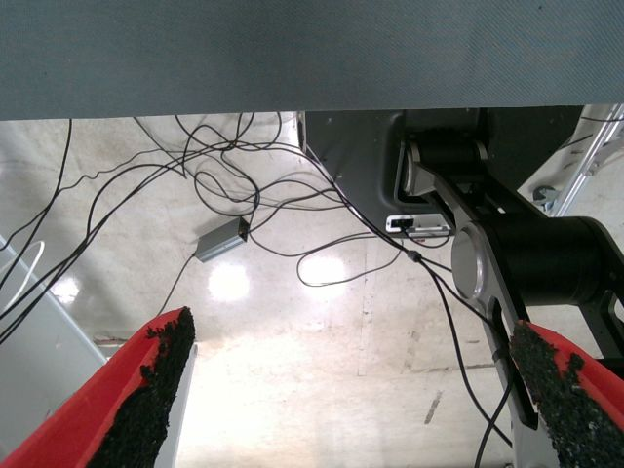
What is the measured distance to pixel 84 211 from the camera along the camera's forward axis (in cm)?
132.5

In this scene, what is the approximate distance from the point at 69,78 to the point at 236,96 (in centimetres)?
7.3

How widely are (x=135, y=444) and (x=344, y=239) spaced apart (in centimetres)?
140.6

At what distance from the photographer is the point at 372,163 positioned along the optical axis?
2.865 feet

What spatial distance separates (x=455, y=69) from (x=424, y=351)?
84.30 inches

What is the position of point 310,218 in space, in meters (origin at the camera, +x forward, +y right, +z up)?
(1.395, -0.030, 0.071)

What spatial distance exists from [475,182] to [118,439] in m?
0.80

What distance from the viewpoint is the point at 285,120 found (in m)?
1.12

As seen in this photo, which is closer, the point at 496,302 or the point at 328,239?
the point at 496,302

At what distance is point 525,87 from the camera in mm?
178

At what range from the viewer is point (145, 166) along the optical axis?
121.0 cm

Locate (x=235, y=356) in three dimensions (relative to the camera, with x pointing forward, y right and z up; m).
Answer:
(2.089, -0.460, -0.653)

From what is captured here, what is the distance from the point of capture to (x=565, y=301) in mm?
491

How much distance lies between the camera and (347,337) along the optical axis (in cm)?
198.1

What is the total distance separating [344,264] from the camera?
1.58 m

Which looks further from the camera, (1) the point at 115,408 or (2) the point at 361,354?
(2) the point at 361,354

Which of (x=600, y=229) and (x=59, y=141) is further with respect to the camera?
(x=59, y=141)

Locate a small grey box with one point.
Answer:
(222, 239)
